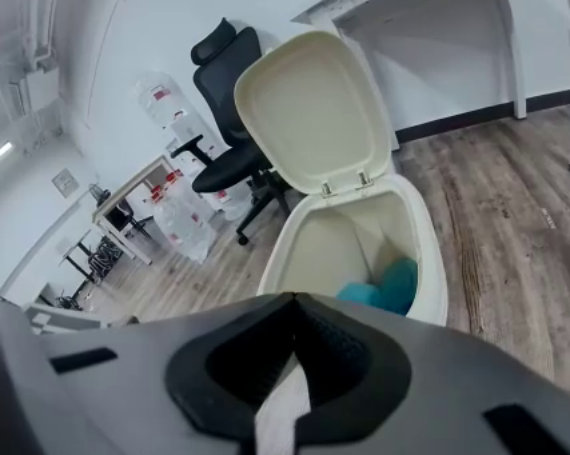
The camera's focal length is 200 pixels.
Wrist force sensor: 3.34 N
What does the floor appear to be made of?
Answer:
The floor seems to be made of wood or wood-look planks.
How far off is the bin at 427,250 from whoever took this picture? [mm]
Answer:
approximately 178 mm
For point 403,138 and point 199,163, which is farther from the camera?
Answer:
point 199,163
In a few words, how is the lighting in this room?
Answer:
Bright and fairly even
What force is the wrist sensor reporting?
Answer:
3.34 N
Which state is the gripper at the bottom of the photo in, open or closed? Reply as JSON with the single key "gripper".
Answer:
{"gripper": "open"}
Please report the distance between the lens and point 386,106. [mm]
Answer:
approximately 880 mm
